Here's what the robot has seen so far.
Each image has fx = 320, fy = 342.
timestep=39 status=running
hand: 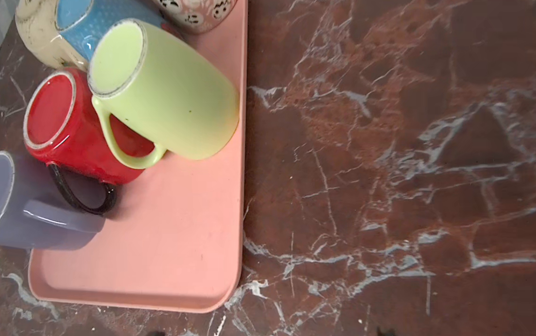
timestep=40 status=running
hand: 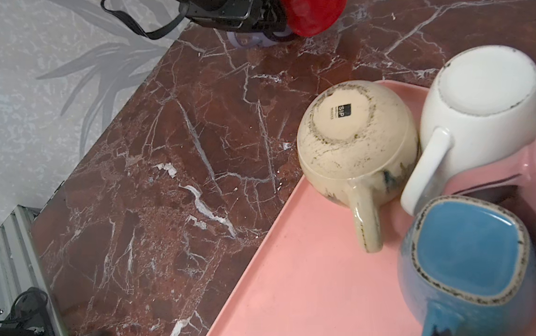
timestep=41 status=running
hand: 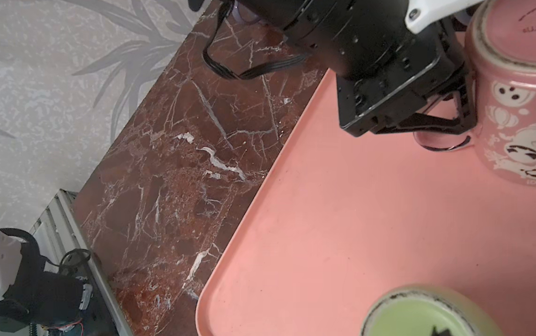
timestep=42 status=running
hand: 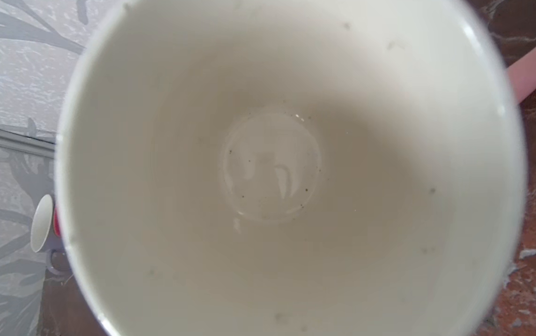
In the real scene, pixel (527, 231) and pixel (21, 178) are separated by 94 centimetres, point to point.
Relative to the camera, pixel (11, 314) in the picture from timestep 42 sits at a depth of 69 centimetres.
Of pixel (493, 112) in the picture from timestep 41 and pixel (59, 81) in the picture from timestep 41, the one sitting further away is pixel (59, 81) in the picture from timestep 41.
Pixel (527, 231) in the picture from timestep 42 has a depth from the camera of 20 centimetres.
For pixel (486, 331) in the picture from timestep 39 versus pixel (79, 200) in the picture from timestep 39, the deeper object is pixel (79, 200) in the picture from timestep 39.
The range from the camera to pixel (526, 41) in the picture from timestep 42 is 22 centimetres.
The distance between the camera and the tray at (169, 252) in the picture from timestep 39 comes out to 29 centimetres.
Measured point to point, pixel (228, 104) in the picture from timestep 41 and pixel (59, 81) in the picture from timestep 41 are 39 centimetres apart.
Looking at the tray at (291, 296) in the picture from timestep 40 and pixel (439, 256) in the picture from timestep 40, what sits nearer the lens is pixel (439, 256) in the picture from timestep 40.
